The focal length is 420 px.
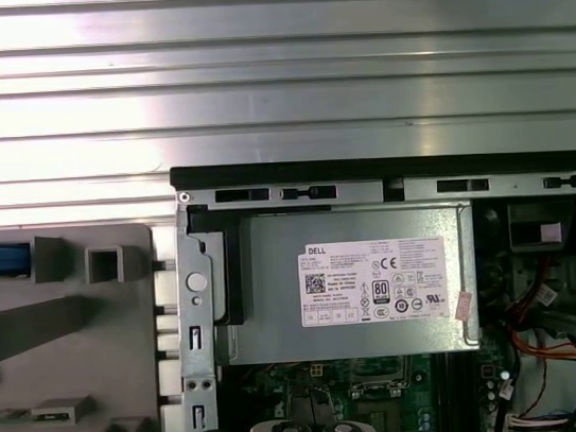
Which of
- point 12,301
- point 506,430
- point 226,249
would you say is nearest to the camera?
point 226,249

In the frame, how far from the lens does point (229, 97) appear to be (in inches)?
15.16

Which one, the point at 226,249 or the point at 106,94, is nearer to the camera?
the point at 226,249

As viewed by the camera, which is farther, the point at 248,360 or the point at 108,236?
the point at 108,236

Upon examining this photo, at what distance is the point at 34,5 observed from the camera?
1.268ft

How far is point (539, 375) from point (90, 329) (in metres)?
0.392

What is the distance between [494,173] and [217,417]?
182 millimetres

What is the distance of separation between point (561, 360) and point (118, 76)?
464 mm

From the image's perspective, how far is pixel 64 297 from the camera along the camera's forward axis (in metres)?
0.347

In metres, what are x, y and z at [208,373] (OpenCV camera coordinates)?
(-0.038, 0.075, 0.197)

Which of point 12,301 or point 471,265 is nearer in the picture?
point 471,265

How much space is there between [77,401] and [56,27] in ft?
1.093

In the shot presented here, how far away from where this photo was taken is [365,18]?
394 millimetres

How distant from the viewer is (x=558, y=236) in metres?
0.224

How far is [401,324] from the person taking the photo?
216 millimetres

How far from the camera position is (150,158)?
37.9 cm

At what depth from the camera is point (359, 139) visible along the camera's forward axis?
385 millimetres

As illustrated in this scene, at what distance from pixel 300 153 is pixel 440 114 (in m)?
0.134

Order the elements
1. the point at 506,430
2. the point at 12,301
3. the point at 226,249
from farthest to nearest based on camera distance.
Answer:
the point at 12,301, the point at 506,430, the point at 226,249

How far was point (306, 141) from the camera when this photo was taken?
1.260 feet

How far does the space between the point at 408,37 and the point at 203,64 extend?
19.1cm

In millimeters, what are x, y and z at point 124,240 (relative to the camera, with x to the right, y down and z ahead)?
(-145, 22, 368)

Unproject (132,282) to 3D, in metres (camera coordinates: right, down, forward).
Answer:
(-0.137, 0.059, 0.365)
